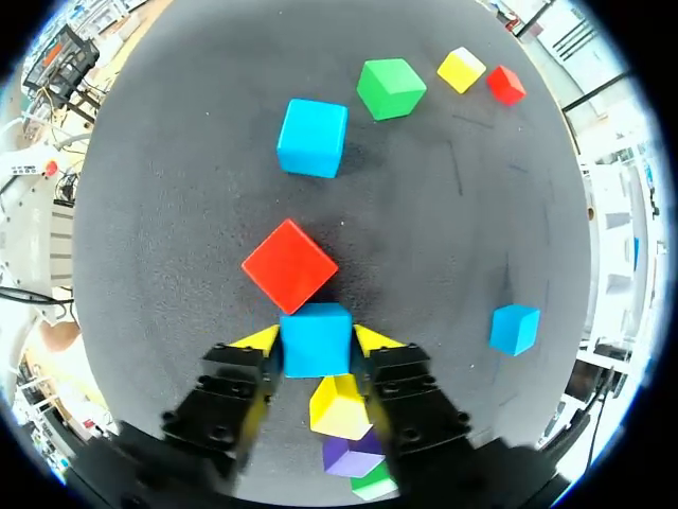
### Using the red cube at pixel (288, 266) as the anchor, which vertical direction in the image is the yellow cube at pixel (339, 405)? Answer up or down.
Down

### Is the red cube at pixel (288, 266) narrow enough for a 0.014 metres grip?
Nope

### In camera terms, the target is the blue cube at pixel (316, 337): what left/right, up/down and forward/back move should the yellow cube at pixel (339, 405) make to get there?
Left by 0.010 metres; up by 0.038 metres; forward by 0.000 metres

